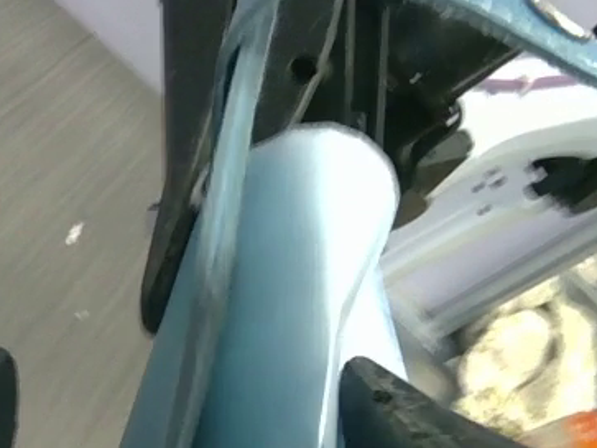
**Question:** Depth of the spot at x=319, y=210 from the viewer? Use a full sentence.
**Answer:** The z-distance from the camera to the spot at x=319, y=210 is 6.0 in.

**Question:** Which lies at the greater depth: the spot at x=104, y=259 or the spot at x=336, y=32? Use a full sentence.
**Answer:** Given the spot at x=104, y=259 and the spot at x=336, y=32, the farther one from the lens is the spot at x=104, y=259.

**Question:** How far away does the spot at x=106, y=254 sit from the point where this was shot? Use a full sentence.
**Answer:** The distance from the camera to the spot at x=106, y=254 is 27.0 in.

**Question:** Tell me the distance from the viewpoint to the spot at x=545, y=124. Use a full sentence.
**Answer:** The z-distance from the camera to the spot at x=545, y=124 is 16.9 in.

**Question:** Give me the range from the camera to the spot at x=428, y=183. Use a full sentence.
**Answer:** The spot at x=428, y=183 lies at roughly 14.8 in from the camera.

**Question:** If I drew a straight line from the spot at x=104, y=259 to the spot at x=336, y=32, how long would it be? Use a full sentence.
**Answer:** The distance separating the spot at x=104, y=259 and the spot at x=336, y=32 is roughly 20.1 in.

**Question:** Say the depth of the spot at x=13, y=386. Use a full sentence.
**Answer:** The spot at x=13, y=386 has a depth from the camera of 5.2 in.

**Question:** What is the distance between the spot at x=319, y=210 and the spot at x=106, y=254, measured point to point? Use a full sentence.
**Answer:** The spot at x=319, y=210 and the spot at x=106, y=254 sit about 22.5 in from each other.

